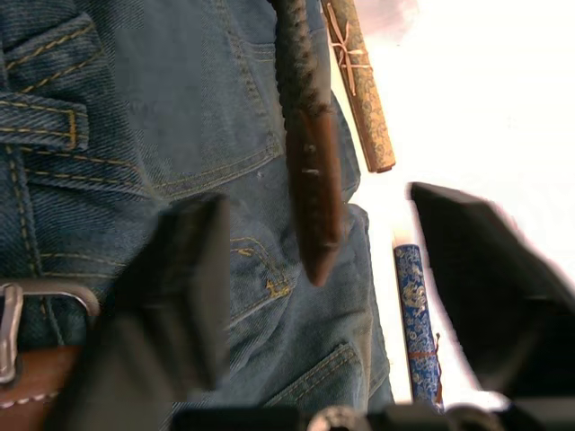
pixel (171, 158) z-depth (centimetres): 19
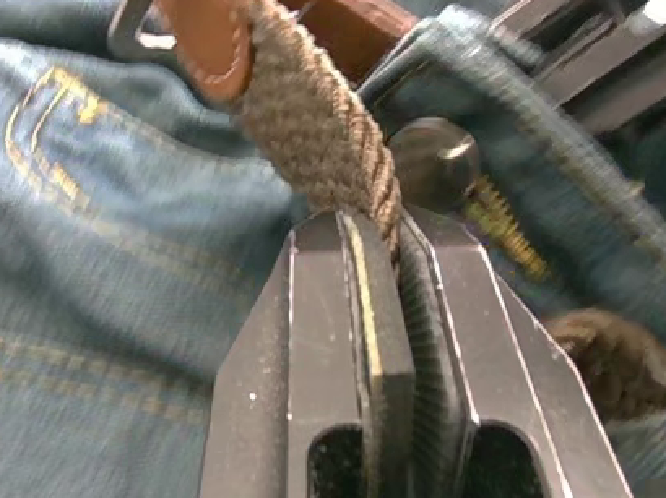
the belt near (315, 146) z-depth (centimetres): 10
